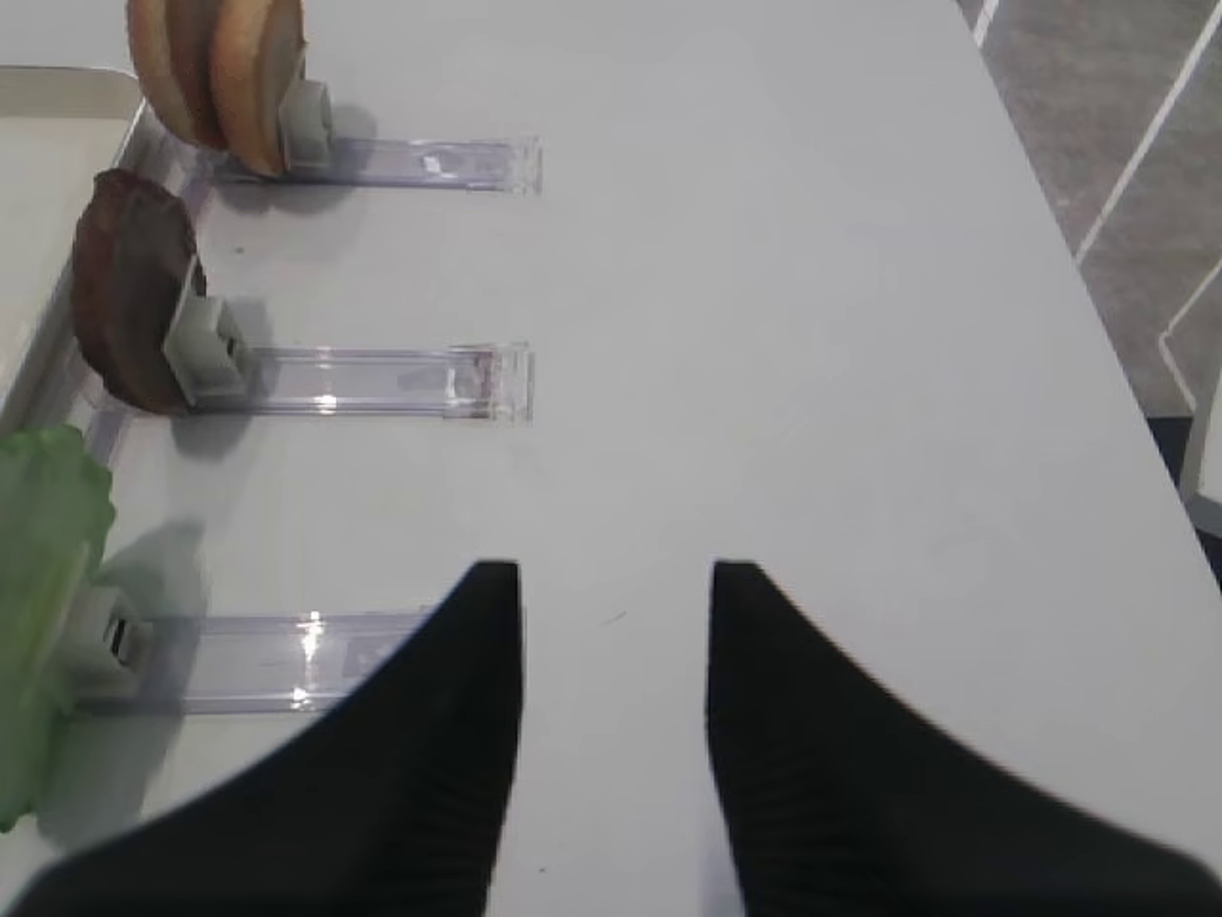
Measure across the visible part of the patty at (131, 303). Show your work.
True size ≈ 7.3 cm
Edge pixels: (128, 404), (137, 175)
Size in the image = √((137 - 128)² + (404 - 175)²) = 229 px
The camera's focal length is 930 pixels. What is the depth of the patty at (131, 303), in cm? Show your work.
Distance from the camera = focal length · true size / size in the image = 930 · 7.3 / 229 = 29.6 cm
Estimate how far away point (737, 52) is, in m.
0.535
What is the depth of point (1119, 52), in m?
2.001
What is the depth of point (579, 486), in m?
0.345
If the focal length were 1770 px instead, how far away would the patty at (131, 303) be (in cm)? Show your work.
Distance from the camera = focal length · true size / size in the image = 1770 · 7.3 / 229 = 56.4 cm
